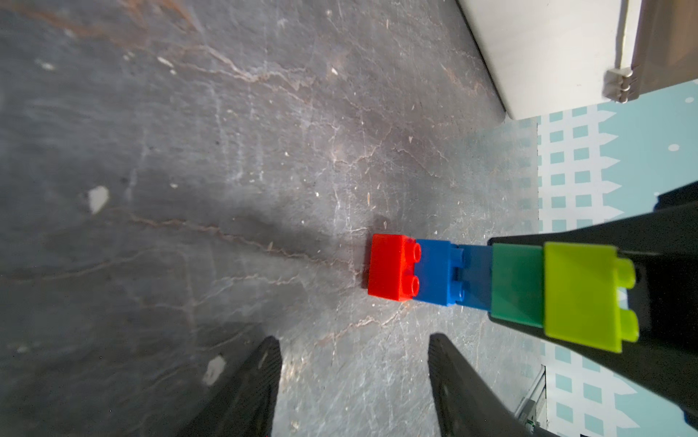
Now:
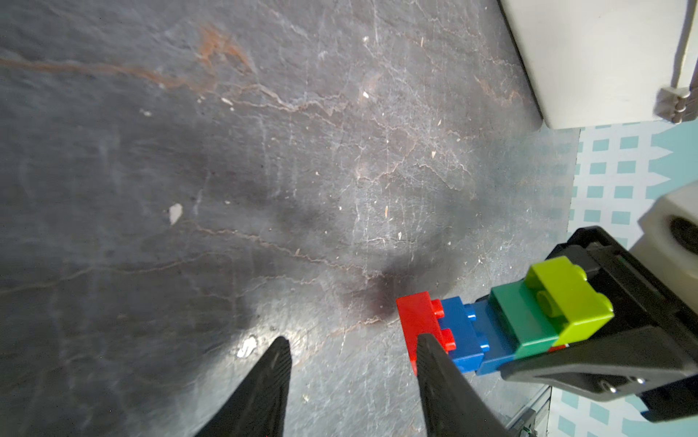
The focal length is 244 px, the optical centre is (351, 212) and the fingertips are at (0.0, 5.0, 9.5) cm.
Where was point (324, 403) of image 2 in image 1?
[318, 427]
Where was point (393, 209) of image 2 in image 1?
[375, 195]
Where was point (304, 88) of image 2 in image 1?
[263, 57]
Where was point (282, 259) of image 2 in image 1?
[252, 255]
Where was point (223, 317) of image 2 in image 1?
[176, 333]
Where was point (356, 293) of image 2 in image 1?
[344, 291]
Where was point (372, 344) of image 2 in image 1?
[367, 349]
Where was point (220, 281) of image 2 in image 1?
[169, 287]
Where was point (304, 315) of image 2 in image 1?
[284, 322]
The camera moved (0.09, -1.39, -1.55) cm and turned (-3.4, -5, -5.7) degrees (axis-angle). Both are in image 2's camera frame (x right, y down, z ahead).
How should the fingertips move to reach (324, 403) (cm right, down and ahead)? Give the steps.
Match in image 1: (318, 427)
Lens distortion: small
With the camera's turn undone = (318, 427) rotated by (3.4, 5, 5.7) degrees = (321, 397)
Shift in y = 397 − 403 = -6 px, too small to triangulate
Estimated depth ≈ 13.4 cm
Right of the camera ≈ -1.5 cm
Down from the camera ≈ 9.8 cm
From the fingertips = (right, down, depth) − fingertips = (-1.5, 9.8, 13.4) − (0.0, 5.0, 9.5) = (-1.5, 4.8, 3.9) cm
Would closing now pinch that exact spot? no
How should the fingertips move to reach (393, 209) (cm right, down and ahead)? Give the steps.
Match in image 1: (375, 195)
Lens distortion: small
With the camera's turn undone = (375, 195) rotated by (3.4, 5, 5.7) degrees = (399, 184)
Shift in y = 184 − 209 = -25 px
Pixels from centre = 184 − 212 = -28 px
Depth = (focal length × move down − pixels from centre × move ahead) ÷ shift = (244 × (-1.39) − (-28) × (-1.55)) ÷ (-25) = (-339.16 − 43.4) ÷ (-25) = -382.56 ÷ (-25) = 15.3 cm
Right of the camera = (x − centre x) × depth ÷ focal length = (393 − 351) × 15.3 ÷ 244 = 2.6 cm
Down from the camera = (y − centre y) × depth ÷ focal length = (209 − 212) × 15.3 ÷ 244 = -0.2 cm
From the fingertips = (right, down, depth) − fingertips = (2.6, -0.2, 15.3) − (0.0, 5.0, 9.5) = (2.6, -5.2, 5.8) cm
Would closing now pinch that exact spot? no
